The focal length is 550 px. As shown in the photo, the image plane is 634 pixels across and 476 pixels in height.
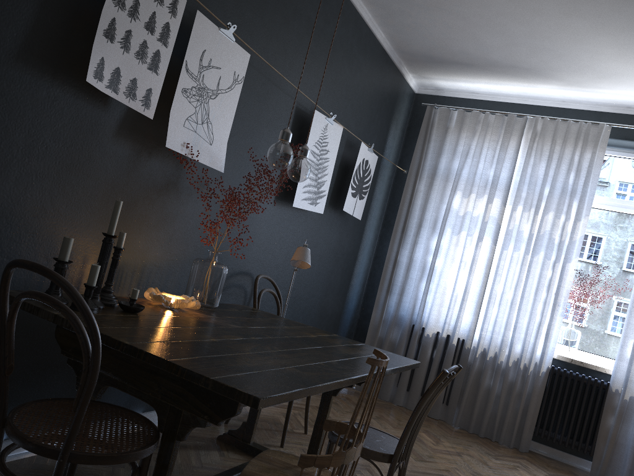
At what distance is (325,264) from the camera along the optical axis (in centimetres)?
452

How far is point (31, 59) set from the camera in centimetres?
197

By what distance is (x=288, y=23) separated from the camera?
3321 mm

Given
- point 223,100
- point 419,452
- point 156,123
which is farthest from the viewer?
point 419,452

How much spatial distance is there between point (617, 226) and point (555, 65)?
1.54 meters

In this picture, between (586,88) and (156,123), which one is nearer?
(156,123)

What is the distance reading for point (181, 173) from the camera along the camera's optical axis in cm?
279

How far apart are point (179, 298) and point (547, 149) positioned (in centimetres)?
358

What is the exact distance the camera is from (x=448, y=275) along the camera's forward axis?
494cm

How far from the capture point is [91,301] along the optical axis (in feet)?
6.36

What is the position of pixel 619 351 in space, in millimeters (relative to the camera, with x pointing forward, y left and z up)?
(4293, -2365, -815)

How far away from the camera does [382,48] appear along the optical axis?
15.0 feet

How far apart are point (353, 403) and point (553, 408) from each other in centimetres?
168

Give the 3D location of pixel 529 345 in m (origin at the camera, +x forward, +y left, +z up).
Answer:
(4.56, -1.76, -0.82)

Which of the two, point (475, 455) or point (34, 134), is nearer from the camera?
point (34, 134)

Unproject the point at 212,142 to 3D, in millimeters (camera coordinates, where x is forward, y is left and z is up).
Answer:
(2786, 533, 527)

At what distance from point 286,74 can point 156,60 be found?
121 centimetres

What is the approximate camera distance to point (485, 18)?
380 centimetres

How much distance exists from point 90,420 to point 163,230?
4.03 feet

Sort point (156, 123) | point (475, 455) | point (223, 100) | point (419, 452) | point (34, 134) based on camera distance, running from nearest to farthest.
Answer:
point (34, 134), point (156, 123), point (223, 100), point (419, 452), point (475, 455)

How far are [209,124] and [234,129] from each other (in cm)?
35

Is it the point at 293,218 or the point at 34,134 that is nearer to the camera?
the point at 34,134

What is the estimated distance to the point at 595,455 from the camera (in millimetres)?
4275
